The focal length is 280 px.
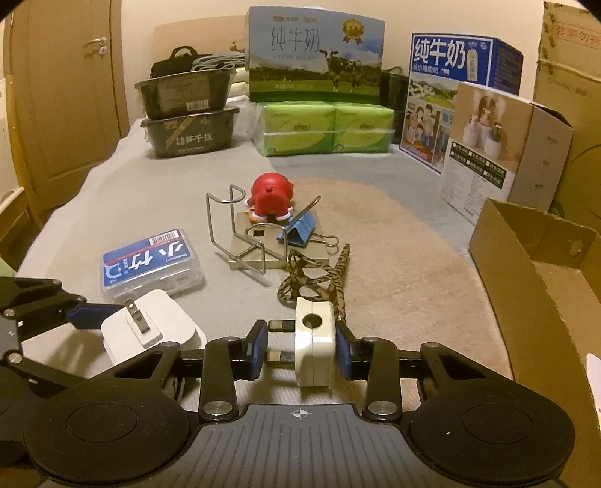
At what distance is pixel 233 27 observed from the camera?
3.679 ft

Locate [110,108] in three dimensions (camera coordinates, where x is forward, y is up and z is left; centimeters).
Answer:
(121.0, 89.4, 110.6)

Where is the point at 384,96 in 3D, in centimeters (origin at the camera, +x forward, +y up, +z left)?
(53.6, 36.8, -19.6)

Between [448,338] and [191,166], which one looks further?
[191,166]

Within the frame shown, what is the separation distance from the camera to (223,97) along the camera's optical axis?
0.48 meters

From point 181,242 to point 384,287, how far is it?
6.77 inches

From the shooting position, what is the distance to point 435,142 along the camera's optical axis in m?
0.45

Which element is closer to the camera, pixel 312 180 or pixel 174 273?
pixel 174 273

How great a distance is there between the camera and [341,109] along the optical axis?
17.85 inches

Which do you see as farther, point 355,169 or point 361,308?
point 355,169

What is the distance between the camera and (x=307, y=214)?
0.27m

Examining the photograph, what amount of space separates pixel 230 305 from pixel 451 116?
1.535 feet

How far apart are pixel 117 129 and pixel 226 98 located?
133.3 centimetres

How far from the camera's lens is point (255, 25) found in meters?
0.37

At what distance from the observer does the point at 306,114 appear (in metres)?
0.44

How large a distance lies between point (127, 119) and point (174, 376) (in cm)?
180.9

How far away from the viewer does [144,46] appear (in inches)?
41.52
